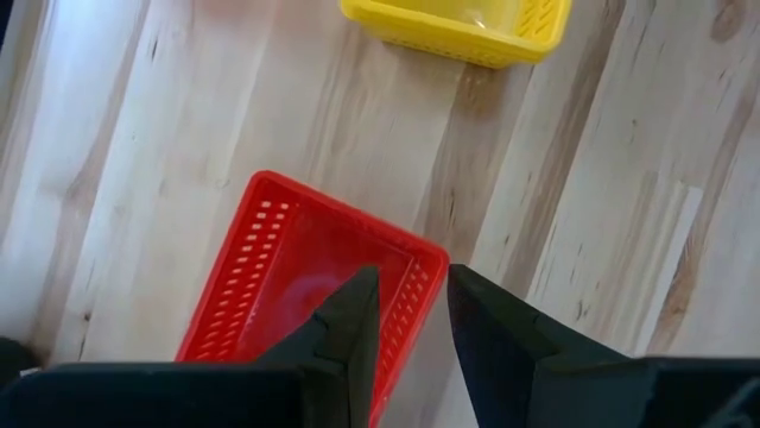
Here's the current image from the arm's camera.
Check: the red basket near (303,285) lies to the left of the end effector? yes
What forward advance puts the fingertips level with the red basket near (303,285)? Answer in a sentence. Moving straight along its axis, the tool tip reaches the level of the red basket near (303,285) after 0.135 m.
